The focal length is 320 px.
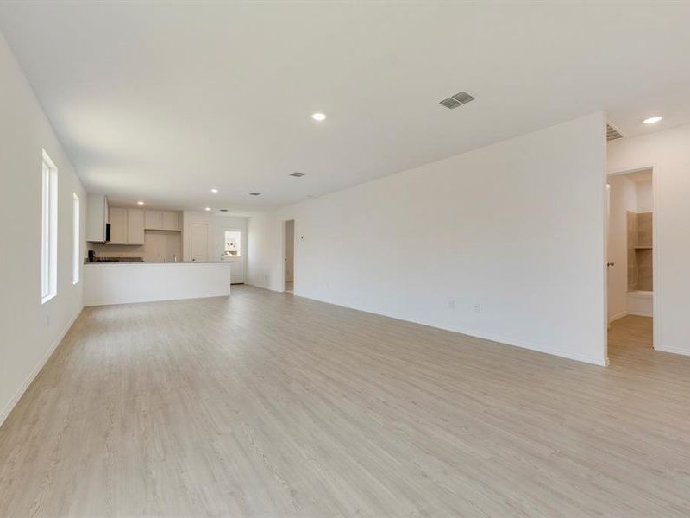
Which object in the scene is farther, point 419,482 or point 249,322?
point 249,322

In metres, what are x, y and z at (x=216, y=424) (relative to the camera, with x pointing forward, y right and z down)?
(2.16, -0.85, 1.10)

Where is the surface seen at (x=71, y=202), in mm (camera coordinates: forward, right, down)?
(4942, -4129, -853)

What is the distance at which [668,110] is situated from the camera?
3.25 meters

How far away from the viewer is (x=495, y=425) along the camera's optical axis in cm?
215

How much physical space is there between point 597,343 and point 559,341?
0.37 m

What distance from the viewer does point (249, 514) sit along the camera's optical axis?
55.4 inches

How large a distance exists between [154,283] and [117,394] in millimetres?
6057

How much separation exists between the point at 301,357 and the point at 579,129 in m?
3.89

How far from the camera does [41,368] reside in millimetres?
3204

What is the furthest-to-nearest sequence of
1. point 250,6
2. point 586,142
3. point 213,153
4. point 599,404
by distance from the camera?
point 213,153 → point 586,142 → point 599,404 → point 250,6

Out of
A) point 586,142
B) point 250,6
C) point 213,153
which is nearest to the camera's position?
point 250,6

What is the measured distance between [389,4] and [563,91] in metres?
1.97

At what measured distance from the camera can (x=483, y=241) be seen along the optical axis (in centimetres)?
441

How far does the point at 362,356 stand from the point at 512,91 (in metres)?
3.00

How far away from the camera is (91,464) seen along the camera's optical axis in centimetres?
174

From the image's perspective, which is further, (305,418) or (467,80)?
(467,80)

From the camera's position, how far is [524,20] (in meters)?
2.01

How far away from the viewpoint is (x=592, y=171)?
3377 millimetres

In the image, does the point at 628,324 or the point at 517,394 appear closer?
the point at 517,394

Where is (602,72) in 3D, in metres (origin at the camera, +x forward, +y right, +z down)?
(2.59, 2.07, -1.50)

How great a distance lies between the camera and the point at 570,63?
8.09 feet

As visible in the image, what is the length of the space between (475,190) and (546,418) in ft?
10.2
